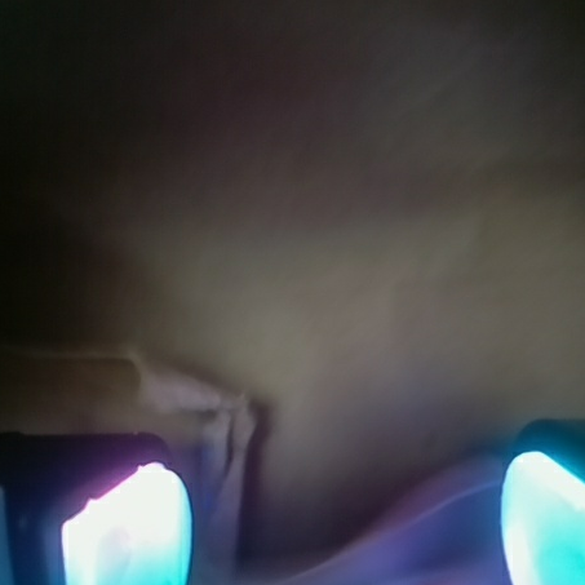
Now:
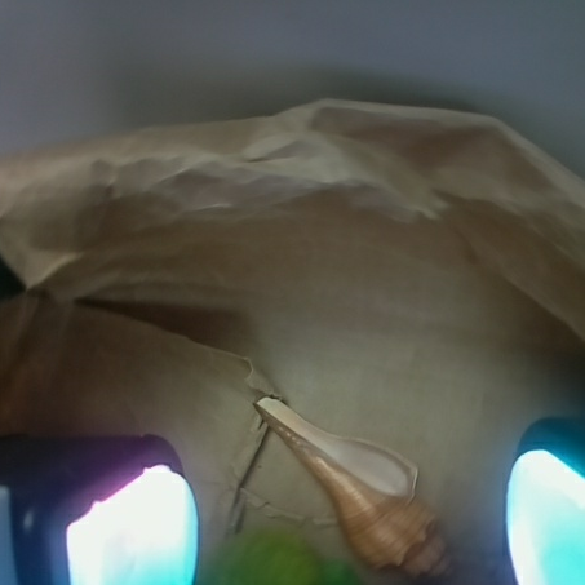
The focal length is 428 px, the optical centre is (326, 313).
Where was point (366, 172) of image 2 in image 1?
moved
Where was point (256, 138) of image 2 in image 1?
moved
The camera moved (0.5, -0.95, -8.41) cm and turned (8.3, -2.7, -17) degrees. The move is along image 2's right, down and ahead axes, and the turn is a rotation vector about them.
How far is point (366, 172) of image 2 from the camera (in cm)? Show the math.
In image 1: it moved, so can't triangulate
Depth ≈ 8.8 cm
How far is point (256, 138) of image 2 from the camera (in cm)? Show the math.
In image 1: it moved, so can't triangulate
Depth ≈ 7.9 cm
